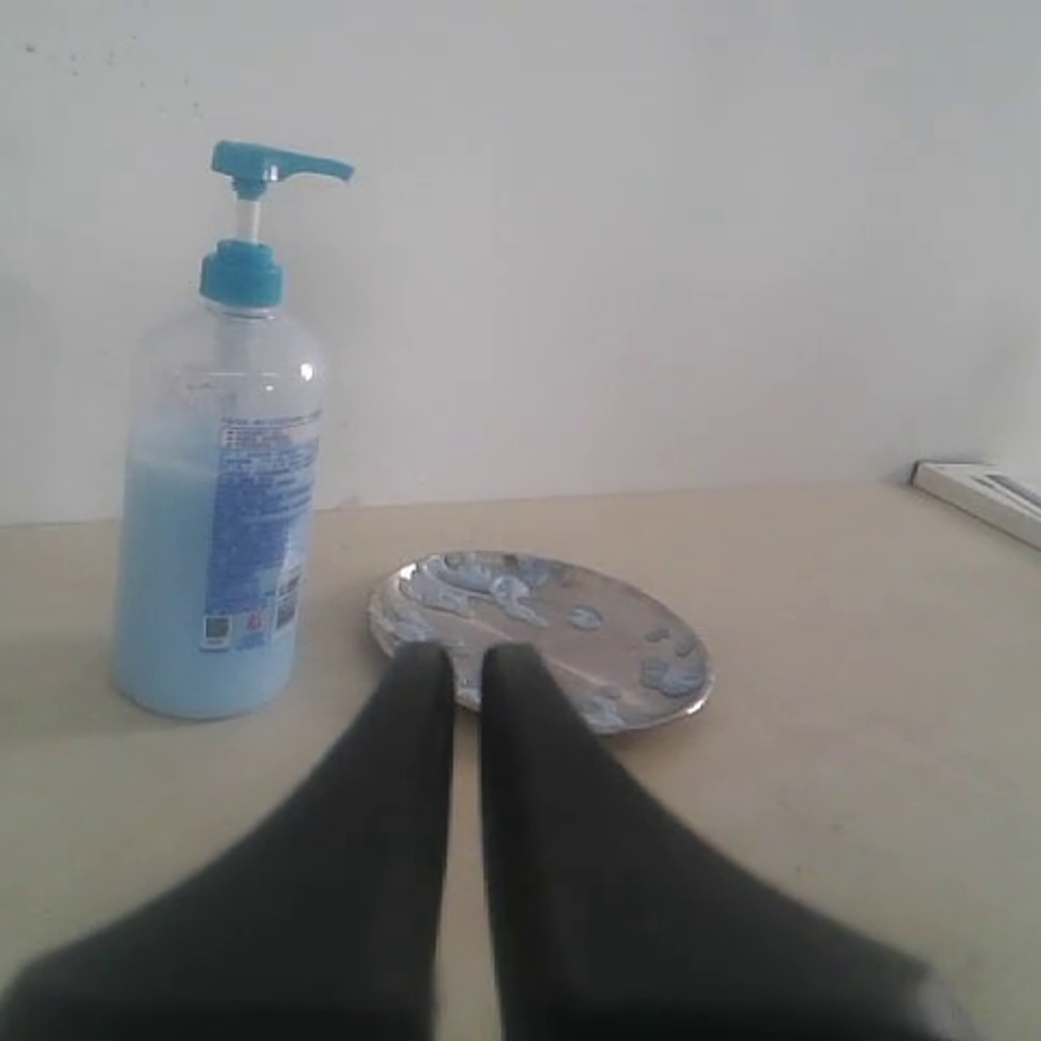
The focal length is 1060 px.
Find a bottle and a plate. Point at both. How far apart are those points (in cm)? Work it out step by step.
Bottle: at (220, 545), depth ≈ 49.4 cm
Plate: at (549, 630), depth ≈ 64.8 cm
Difference in the image plane ≈ 17.4 cm
Depth difference = 64.8 − 49.4 = 15.4 cm
Total distance = √(difference in the image plane² + depth difference²) = √(17.4² + 15.4²) = 23.2 cm
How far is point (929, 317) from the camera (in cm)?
101.5
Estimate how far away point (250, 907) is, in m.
0.064
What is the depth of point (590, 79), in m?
0.740
